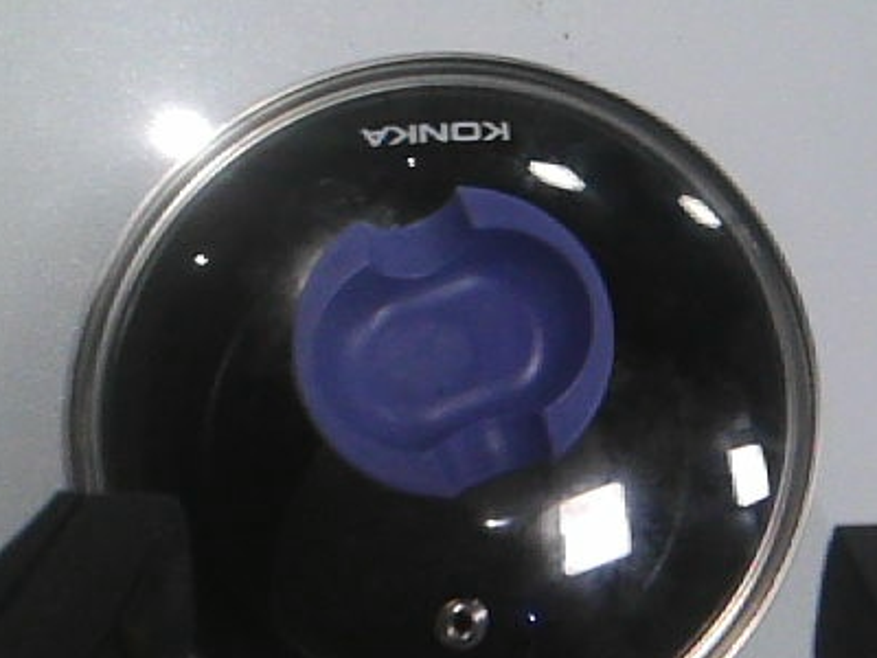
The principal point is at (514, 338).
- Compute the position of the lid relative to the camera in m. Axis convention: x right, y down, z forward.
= [-0.012, 0.014, 0.196]
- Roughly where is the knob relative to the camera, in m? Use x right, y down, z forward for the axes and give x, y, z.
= [-0.012, 0.001, 0.199]
